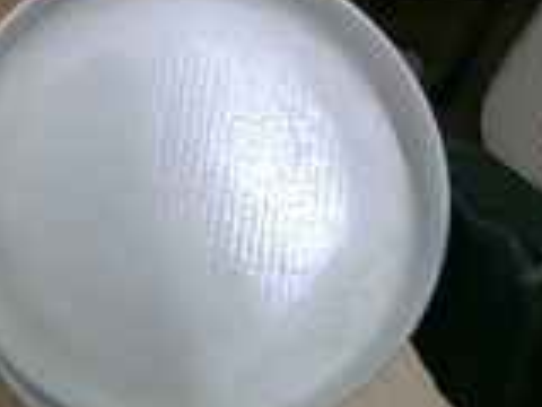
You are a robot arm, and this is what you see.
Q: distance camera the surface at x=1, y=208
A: 7.7 centimetres
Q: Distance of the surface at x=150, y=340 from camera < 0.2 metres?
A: yes
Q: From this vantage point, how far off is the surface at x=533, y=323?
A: 7.7 centimetres
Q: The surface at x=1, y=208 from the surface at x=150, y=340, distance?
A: 2.1 centimetres
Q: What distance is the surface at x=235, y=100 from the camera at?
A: 8.3 centimetres
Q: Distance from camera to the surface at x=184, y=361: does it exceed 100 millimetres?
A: no
